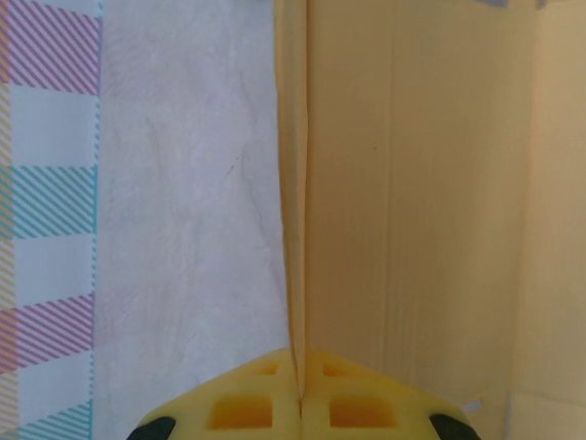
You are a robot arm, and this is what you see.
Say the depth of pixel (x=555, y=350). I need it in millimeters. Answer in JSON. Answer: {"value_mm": 148}
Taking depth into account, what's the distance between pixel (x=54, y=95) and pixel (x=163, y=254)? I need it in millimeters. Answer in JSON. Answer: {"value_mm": 243}
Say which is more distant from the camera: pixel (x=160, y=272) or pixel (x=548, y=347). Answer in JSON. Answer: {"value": "pixel (x=160, y=272)"}
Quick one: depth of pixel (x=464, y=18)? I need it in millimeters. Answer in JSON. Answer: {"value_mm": 140}
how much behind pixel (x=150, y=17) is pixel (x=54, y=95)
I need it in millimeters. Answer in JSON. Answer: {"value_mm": 96}
